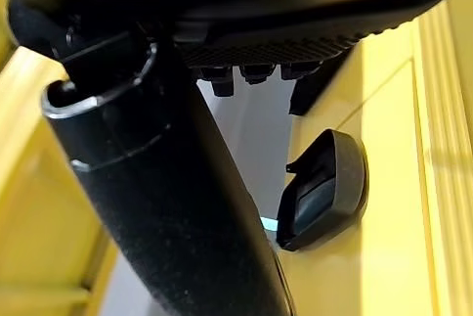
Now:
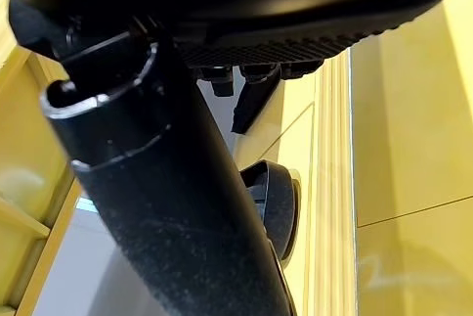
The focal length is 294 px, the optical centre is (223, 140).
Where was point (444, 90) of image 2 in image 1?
out of view
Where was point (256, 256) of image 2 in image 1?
on the gripper
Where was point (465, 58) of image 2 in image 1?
out of view
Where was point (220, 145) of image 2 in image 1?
on the gripper
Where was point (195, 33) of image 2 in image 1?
on the gripper
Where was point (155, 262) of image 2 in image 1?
on the gripper
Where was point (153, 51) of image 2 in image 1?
on the gripper
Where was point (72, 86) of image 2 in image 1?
on the gripper
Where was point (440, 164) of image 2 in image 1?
out of view
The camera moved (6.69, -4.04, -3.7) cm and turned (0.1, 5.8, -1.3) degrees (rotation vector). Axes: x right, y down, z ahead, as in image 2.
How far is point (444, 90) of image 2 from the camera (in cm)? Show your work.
In image 1: out of view, so can't triangulate
Depth by eye ≈ 66.0 cm
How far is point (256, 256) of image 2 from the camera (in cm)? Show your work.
In image 1: it moves with the camera, so can't triangulate
Depth by eye ≈ 7.6 cm
